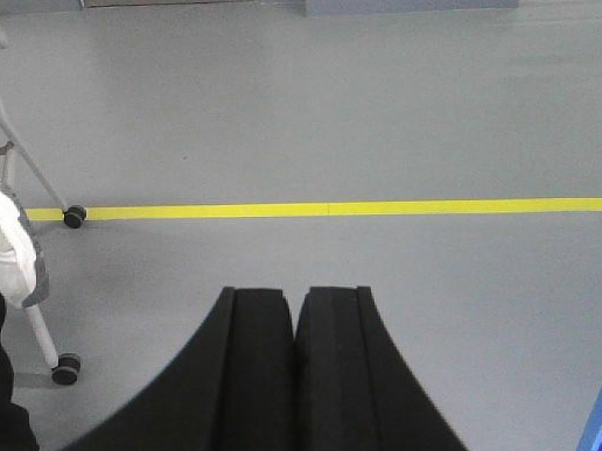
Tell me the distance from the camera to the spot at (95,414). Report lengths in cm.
Approx. 115.0 cm
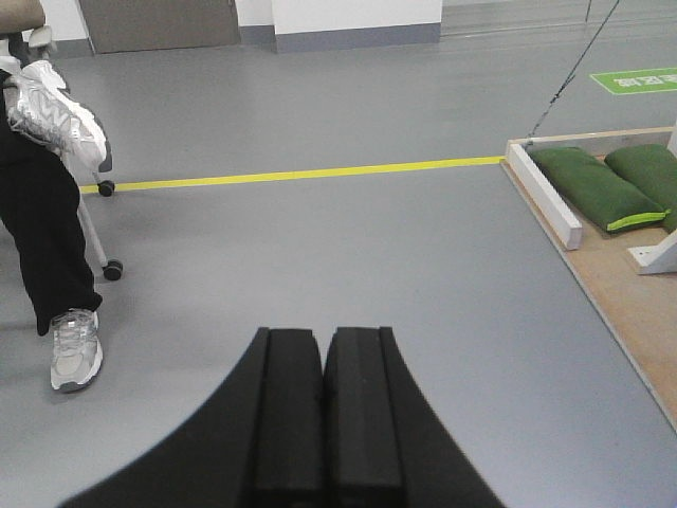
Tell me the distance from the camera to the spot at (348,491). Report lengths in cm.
Approx. 8.8 cm
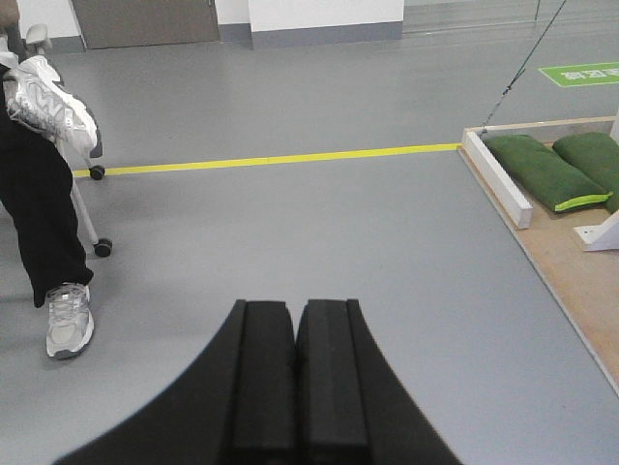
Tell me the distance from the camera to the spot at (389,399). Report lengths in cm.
Approx. 9.2 cm
